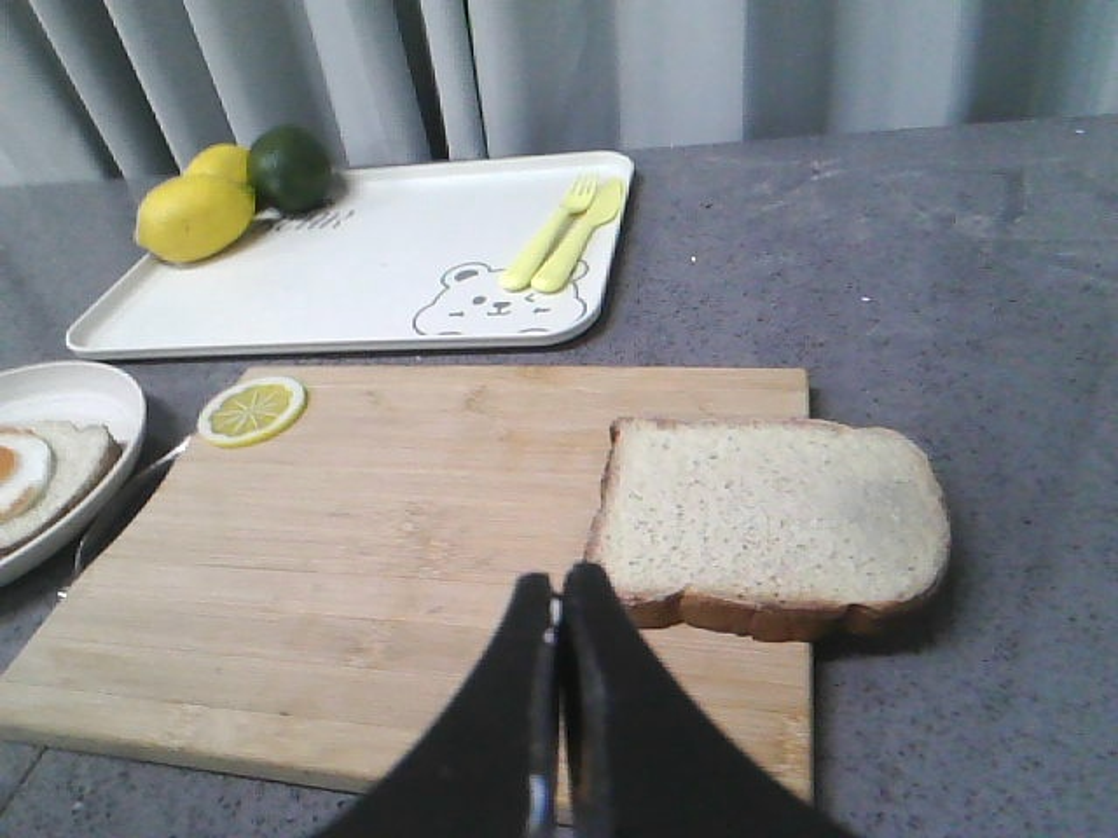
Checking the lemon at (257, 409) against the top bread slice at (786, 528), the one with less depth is the top bread slice.
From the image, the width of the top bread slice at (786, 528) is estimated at 13.6 centimetres.
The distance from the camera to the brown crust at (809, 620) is 30.9 centimetres.
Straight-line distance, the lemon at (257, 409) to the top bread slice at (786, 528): 29.4 centimetres.
